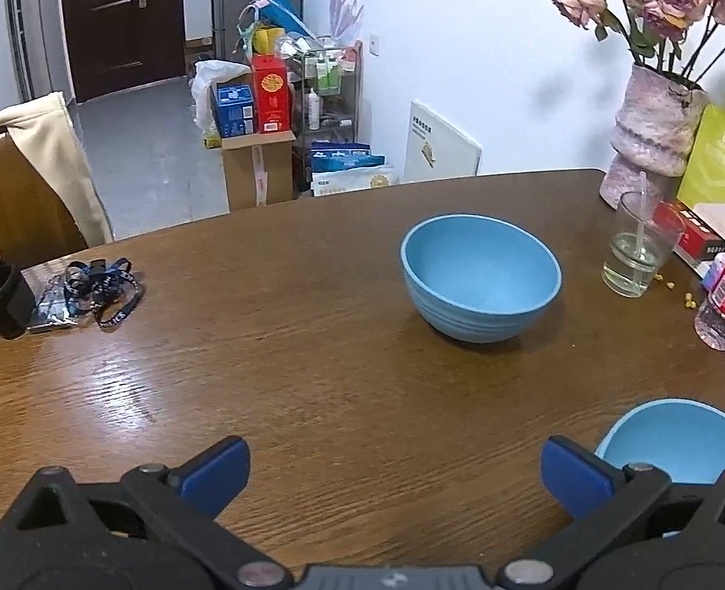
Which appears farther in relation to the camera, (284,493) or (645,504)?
(284,493)

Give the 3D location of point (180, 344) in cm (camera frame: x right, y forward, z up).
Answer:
(-17.6, 41.6, -4.5)

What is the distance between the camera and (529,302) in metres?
0.429

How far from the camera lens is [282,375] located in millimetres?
393

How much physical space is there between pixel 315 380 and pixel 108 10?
187.02 inches

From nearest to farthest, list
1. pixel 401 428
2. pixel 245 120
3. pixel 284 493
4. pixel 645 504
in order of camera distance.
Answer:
pixel 645 504
pixel 284 493
pixel 401 428
pixel 245 120

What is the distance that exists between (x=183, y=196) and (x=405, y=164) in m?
1.185

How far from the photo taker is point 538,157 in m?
0.969

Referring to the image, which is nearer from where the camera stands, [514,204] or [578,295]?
[578,295]

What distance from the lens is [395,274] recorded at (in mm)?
501

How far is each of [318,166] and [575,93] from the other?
1149 mm

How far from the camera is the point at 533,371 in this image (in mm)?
401

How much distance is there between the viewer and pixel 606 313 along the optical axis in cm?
46.4

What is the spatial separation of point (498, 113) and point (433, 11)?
0.469 m

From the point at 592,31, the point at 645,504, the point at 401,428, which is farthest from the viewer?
the point at 592,31

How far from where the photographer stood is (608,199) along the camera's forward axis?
2.174 feet

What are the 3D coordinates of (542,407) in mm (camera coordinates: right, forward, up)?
(157, 370, -97)

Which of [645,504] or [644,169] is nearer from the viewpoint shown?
[645,504]

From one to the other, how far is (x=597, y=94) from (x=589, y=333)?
1.891 ft

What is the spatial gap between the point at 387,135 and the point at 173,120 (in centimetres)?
209.2

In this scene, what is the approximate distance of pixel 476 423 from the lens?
0.358m

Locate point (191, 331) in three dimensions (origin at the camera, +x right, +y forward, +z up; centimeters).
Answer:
(-16.8, 42.8, -3.4)

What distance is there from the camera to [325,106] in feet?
6.323
